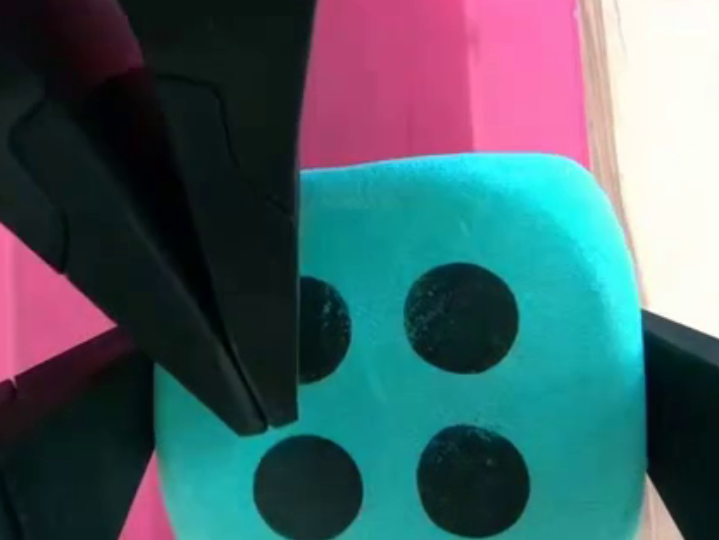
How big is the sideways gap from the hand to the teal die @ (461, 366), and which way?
Estimate: 0.007 m right.
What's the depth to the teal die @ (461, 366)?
Somewhere near 0.084 m.
